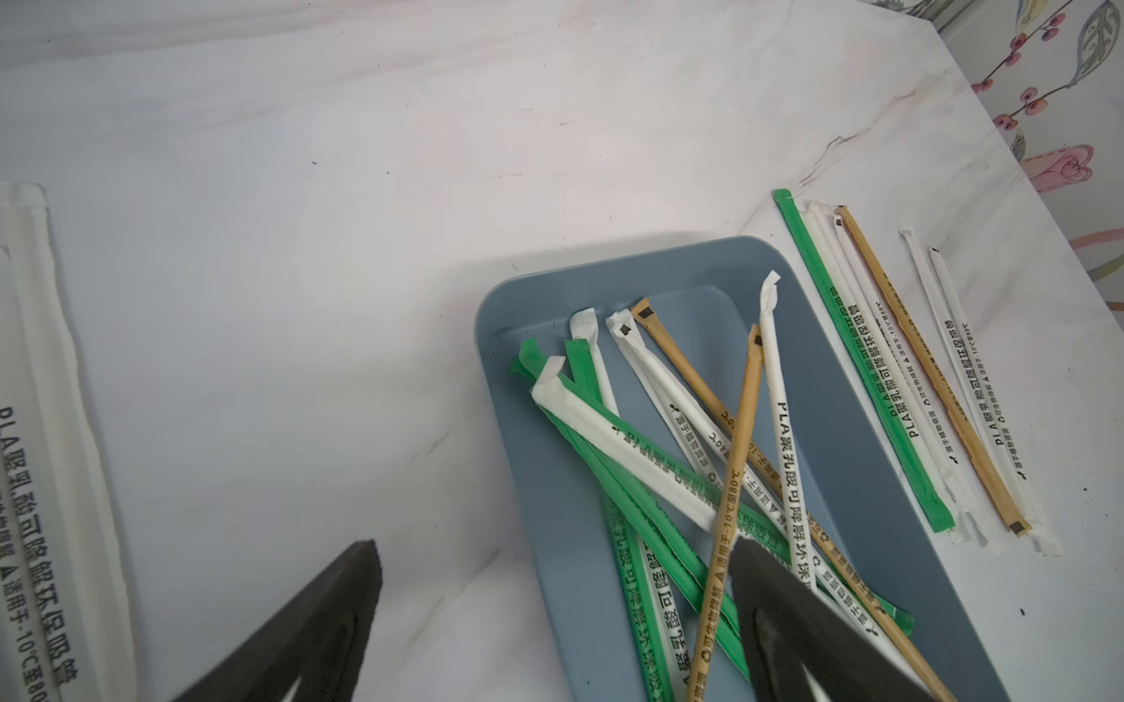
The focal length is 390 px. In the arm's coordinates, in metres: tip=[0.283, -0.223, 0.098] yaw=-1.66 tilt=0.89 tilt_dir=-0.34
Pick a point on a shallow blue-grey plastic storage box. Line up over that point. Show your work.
Shallow blue-grey plastic storage box: pixel (700, 281)
Spot straight below the gripper: (500, 543)
Offset right in the image ≈ 0.114 m
Offset up in the image ≈ 0.135 m
Image right, in the arm's axes = (cos(yaw), sin(yaw)) = (cos(-1.66), sin(-1.66)) = (-0.089, -0.996)
Image up, in the arm's axes = (-sin(yaw), cos(yaw)) = (0.996, -0.089)
Move = offset right * image right + offset up * image up = 0.114 * (-0.089, -0.996) + 0.135 * (0.996, -0.089) = (0.124, -0.126) m
Goal = tip + move = (0.283, -0.223) + (0.124, -0.126) = (0.407, -0.349) m
Distance to move = sqrt(0.124^2 + (-0.126)^2) = 0.177 m
Lined up before the move (within 0.02 m)? 0.177 >= 0.02, so no
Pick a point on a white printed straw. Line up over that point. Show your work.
White printed straw: pixel (1001, 437)
Spot straight below the gripper: (500, 543)
Offset right in the image ≈ 0.354 m
Offset up in the image ≈ 0.058 m
Image right, in the arm's axes = (cos(yaw), sin(yaw)) = (cos(-1.66), sin(-1.66)) = (-0.089, -0.996)
Image up, in the arm's axes = (-sin(yaw), cos(yaw)) = (0.996, -0.089)
Move = offset right * image right + offset up * image up = 0.354 * (-0.089, -0.996) + 0.058 * (0.996, -0.089) = (0.026, -0.358) m
Goal = tip + move = (0.283, -0.223) + (0.026, -0.358) = (0.309, -0.581) m
Distance to move = sqrt(0.026^2 + (-0.358)^2) = 0.359 m
Lined up before the move (within 0.02 m)? 0.359 >= 0.02, so no
